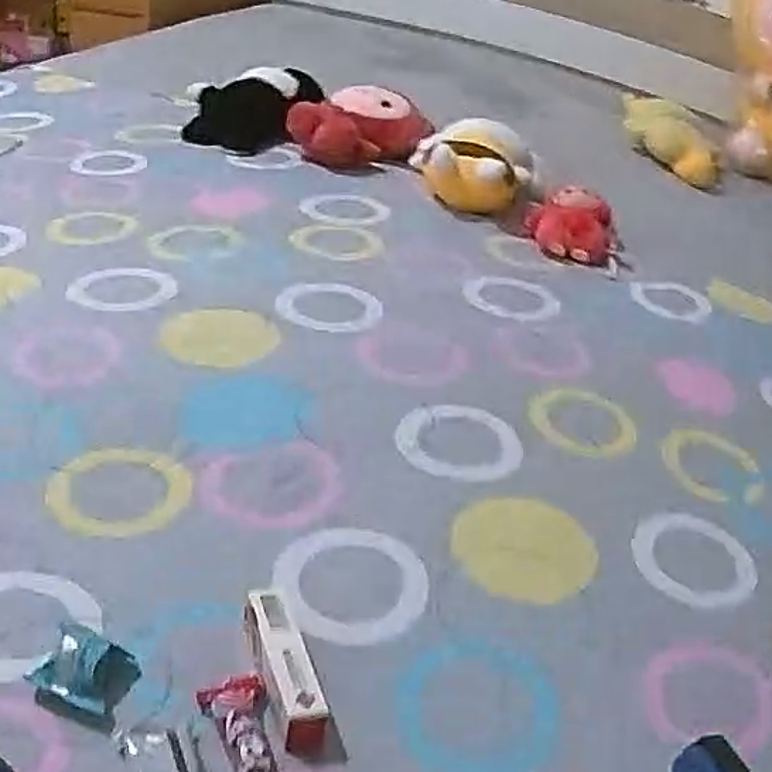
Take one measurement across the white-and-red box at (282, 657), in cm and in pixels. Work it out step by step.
Physical size ≈ 10.5 cm
Edge pixels: (259, 590), (316, 753)
Apparent size = √((316 - 259)² + (753 - 590)²) = 173 px
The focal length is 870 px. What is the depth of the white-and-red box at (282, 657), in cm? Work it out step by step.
Distance from the camera = focal length · physical size / apparent size = 870 · 10.5 / 173 = 52.8 cm
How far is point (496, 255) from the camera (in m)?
1.018
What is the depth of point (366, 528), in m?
0.639
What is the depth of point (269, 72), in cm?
123.9
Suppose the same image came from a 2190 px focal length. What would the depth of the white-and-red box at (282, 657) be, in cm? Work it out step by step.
Distance from the camera = focal length · physical size / apparent size = 2190 · 10.5 / 173 = 132.9 cm
